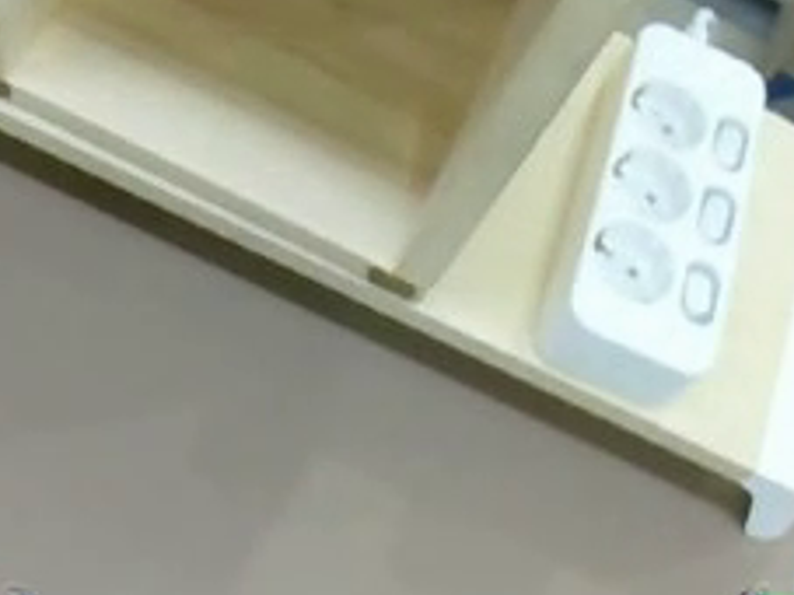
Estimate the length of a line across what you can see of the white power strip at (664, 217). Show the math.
True size ≈ 7.6 cm
Endpoints: (578, 192), (740, 239)
Apparent size = √((740 - 578)² + (239 - 192)²) = 169 px
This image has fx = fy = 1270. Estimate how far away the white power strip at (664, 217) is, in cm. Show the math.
Depth = focal length × true size / apparent size = 1270 × 7.6 / 169 = 57.1 cm
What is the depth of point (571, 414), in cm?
58.9
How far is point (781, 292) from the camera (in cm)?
58.7
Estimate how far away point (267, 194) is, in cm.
52.2
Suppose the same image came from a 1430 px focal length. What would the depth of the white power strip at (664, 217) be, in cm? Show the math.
Depth = focal length × true size / apparent size = 1430 × 7.6 / 169 = 64.3 cm
